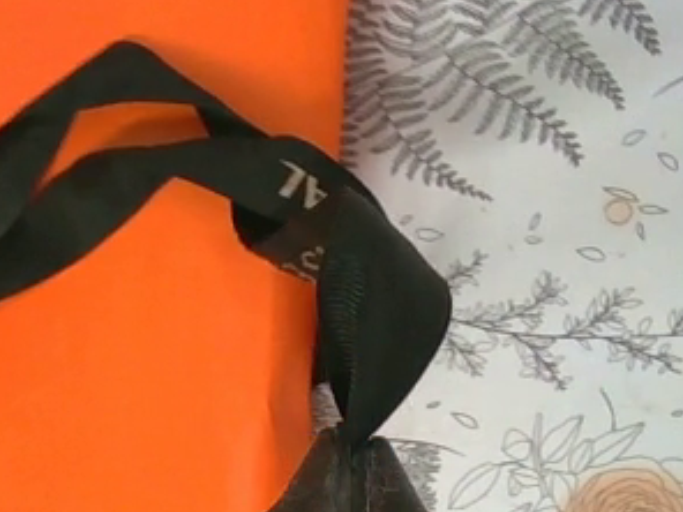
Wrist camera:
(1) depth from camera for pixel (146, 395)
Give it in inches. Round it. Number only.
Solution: 12
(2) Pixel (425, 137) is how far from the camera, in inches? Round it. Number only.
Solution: 12
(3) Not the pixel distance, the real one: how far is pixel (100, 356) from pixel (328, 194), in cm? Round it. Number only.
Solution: 11
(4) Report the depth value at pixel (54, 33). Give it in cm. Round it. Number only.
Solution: 32
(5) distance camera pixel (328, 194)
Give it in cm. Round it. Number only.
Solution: 25
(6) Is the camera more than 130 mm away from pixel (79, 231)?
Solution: yes
